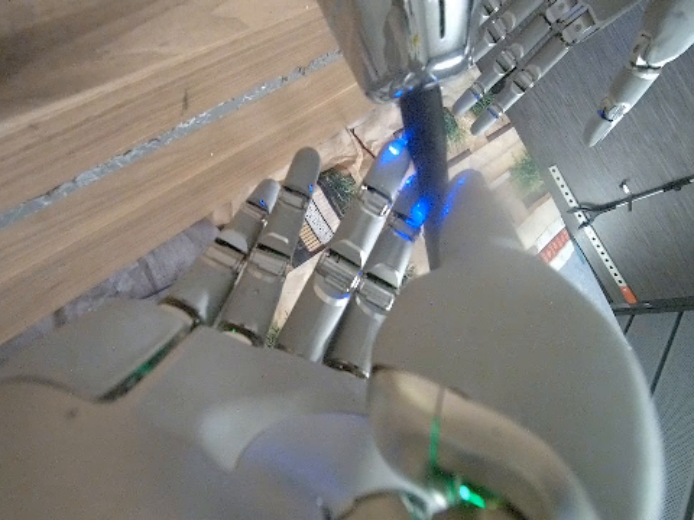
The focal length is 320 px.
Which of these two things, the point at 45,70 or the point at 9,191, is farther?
the point at 9,191

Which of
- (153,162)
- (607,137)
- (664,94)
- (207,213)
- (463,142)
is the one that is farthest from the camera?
(607,137)

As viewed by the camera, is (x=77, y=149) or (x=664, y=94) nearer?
(x=77, y=149)

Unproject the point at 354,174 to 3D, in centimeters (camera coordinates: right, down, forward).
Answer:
(1.2, -15.3, 63.6)

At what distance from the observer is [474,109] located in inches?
14.25

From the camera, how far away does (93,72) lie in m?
0.161

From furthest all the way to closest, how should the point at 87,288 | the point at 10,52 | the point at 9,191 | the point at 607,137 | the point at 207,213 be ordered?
1. the point at 607,137
2. the point at 207,213
3. the point at 87,288
4. the point at 9,191
5. the point at 10,52

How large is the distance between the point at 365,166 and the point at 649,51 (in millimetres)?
436

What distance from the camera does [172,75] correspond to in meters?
0.205

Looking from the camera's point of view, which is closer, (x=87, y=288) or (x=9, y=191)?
(x=9, y=191)

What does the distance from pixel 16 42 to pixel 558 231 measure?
1.027 metres

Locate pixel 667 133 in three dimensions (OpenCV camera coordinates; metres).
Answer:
(1.279, -0.469, 1.466)

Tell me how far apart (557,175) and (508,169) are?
1167 millimetres

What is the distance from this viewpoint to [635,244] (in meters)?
1.723

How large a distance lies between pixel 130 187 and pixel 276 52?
0.169 meters

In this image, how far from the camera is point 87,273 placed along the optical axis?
1.183ft

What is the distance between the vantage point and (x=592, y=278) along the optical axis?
3.073 feet

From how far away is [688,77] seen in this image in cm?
136.2

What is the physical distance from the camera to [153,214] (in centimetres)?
35.8

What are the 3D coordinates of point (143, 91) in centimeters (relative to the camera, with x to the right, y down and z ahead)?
(-13.0, -9.9, 19.7)

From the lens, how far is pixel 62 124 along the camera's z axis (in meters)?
0.172

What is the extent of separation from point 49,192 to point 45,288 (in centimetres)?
17.7

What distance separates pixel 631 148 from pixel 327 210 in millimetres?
1627
